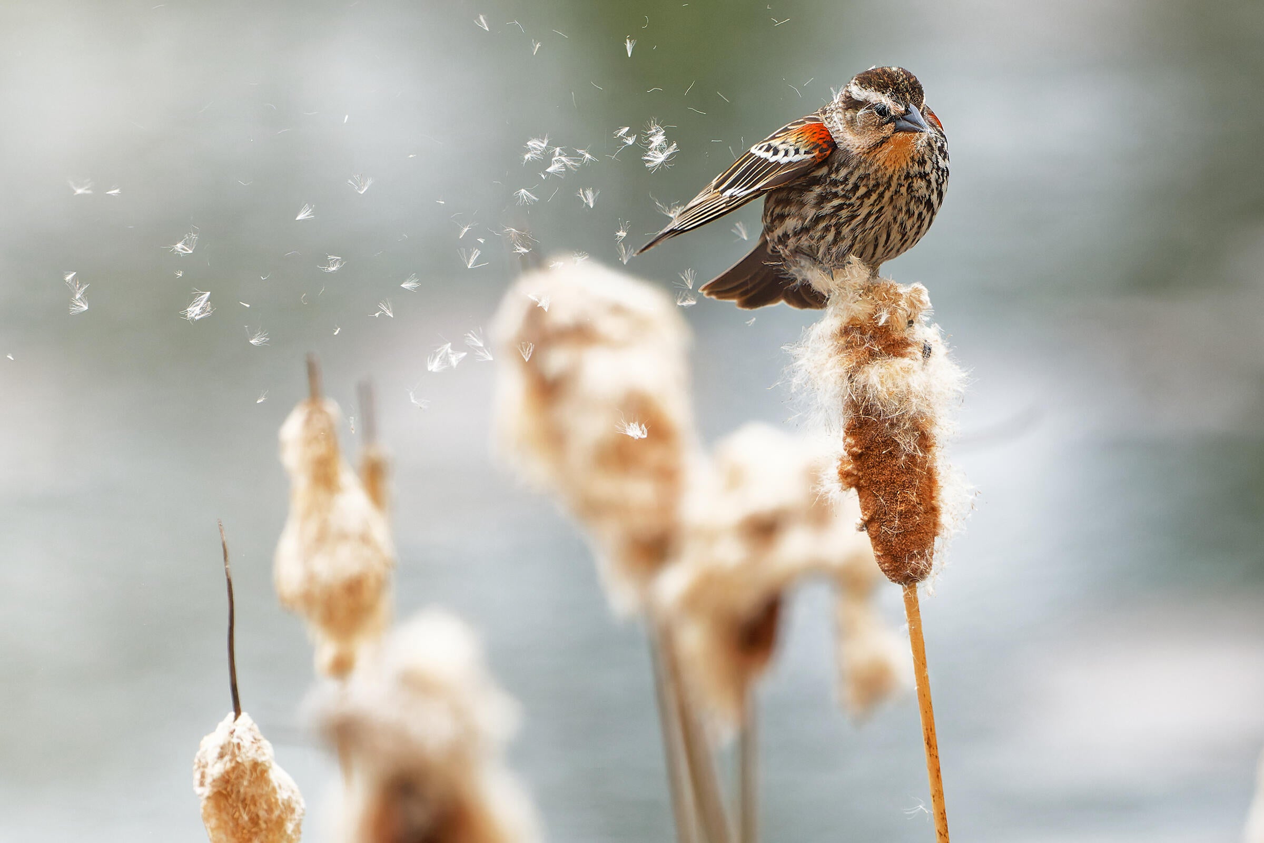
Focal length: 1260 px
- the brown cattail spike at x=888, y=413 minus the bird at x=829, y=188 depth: -8.7 cm
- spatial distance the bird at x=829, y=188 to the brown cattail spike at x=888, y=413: 14.4 cm
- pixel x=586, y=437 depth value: 75.2 cm
